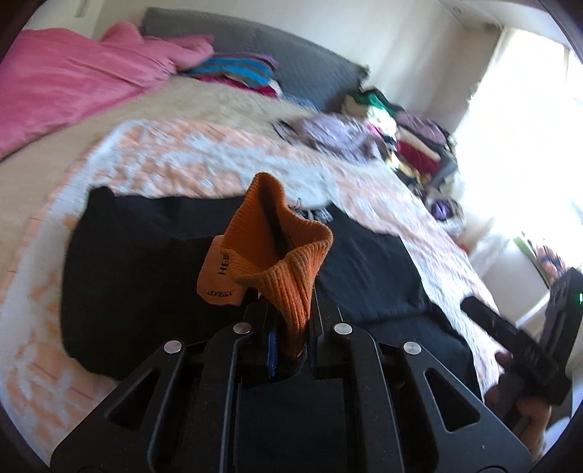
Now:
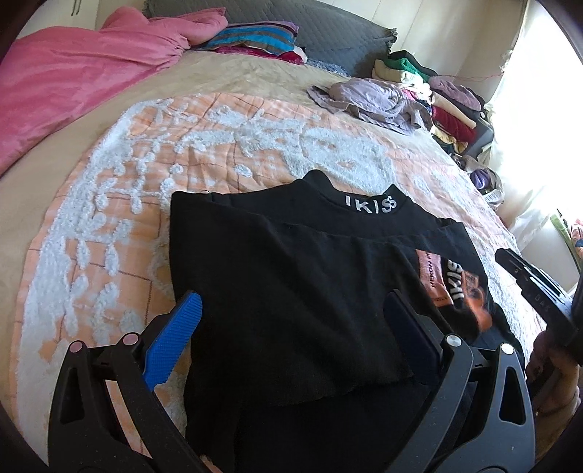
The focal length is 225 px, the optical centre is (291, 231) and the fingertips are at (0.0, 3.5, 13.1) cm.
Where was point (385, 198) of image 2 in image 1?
[320, 210]
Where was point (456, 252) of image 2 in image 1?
[387, 256]
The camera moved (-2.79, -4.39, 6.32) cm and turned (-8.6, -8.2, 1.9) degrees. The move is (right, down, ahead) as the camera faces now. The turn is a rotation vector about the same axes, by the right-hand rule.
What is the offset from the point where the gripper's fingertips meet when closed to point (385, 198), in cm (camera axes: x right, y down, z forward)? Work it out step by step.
Same point in image 1: (320, 210)
Lens distortion: too large to triangulate
Estimated depth ≈ 27.2 cm
Right of the camera ≈ 12.3 cm
Down from the camera ≈ -4.4 cm
Offset = (right, down, depth) - fingertips = (12.3, -4.4, 27.2) - (0.0, 3.5, 13.1) = (12.3, -7.9, 14.1) cm
Between the fingers? no
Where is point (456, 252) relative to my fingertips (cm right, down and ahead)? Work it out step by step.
Same point in image 1: (387, 256)
Lens distortion: too large to triangulate
Estimated depth ≈ 25.6 cm
Right of the camera ≈ 23.4 cm
Down from the camera ≈ 2.9 cm
Offset = (right, down, depth) - fingertips = (23.4, 2.9, 25.6) - (0.0, 3.5, 13.1) = (23.4, -0.6, 12.5) cm
Between the fingers? no
